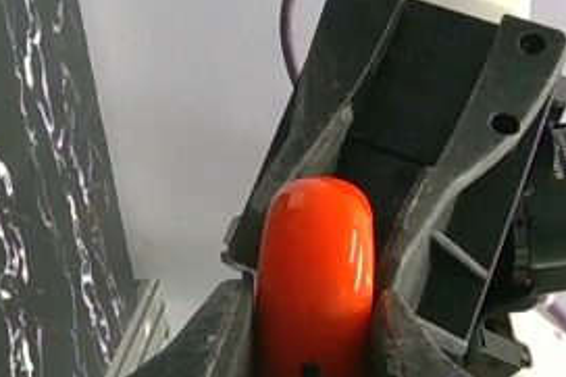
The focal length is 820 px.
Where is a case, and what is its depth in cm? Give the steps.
Position in the image: (313, 305)
Endpoints: (256, 310), (371, 310)
Apparent size = 371 - 256 = 115 px
Physical size ~ 1.9 cm
Distance = focal length * physical size / apparent size = 820 * 1.9 / 115 = 13.5 cm
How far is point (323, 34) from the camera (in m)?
0.241
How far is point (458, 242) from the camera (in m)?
0.235
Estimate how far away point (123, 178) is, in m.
0.751
